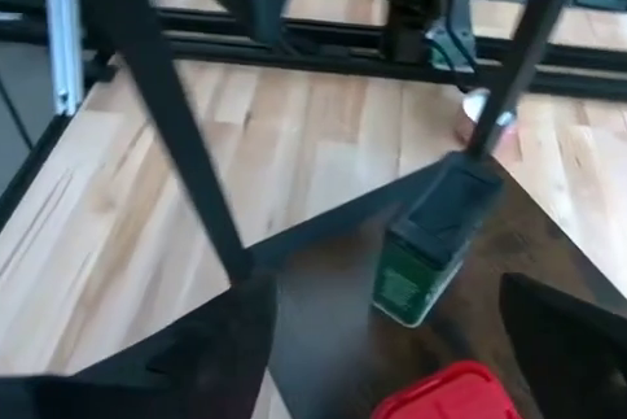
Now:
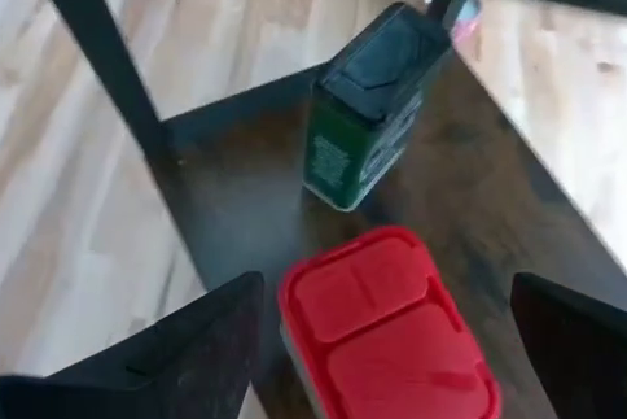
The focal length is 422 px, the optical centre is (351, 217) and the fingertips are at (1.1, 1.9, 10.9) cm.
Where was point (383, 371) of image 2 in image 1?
out of view
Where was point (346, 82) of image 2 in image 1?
[415, 229]
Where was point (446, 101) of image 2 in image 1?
[496, 213]
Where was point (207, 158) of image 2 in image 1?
[283, 280]
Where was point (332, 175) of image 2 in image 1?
[400, 299]
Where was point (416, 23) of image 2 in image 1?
[469, 170]
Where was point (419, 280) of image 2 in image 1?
[497, 416]
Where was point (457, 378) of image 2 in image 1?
out of view
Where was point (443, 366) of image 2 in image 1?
out of view
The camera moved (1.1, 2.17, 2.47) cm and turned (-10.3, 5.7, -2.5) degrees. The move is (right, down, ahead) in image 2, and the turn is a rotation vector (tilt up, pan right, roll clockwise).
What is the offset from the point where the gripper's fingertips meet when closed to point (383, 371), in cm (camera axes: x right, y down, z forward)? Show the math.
Same point in image 1: out of view, so can't triangulate
Depth by eye ~ 11.5 cm
Right of the camera = (x - centre x) * depth / focal length = (383 - 351) * 11.5 / 422 = 0.9 cm
Down from the camera = (y - centre y) * depth / focal length = (371 - 217) * 11.5 / 422 = 4.2 cm
From the fingertips = (right, down, depth) - fingertips = (0.9, 4.2, 11.5) - (1.1, 1.9, 10.9) = (-0.2, 2.3, 0.6) cm
Between the fingers? no
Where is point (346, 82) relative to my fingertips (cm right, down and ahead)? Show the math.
Same point in image 1: (415, 229)
Lens distortion: small
Without the rotation = (415, 229) rotated by (10.3, -5.7, 2.5) degrees = (374, 155)
Shift in y = 155 - 82 = 73 px
Pixels from centre = 155 - 217 = -62 px
Depth = (focal length * move down - pixels from centre * move ahead) / shift = (422 * 2.17 - (-62) * 2.47) / 73 = (915.74 - (-153.14)) / 73 = 1068.88 / 73 = 14.6 cm
Right of the camera = (x - centre x) * depth / focal length = (346 - 351) * 14.6 / 422 = -0.2 cm
Down from the camera = (y - centre y) * depth / focal length = (82 - 217) * 14.6 / 422 = -4.7 cm
From the fingertips = (right, down, depth) - fingertips = (-0.2, -4.7, 14.6) - (1.1, 1.9, 10.9) = (-1.3, -6.6, 3.7) cm
Between the fingers? no
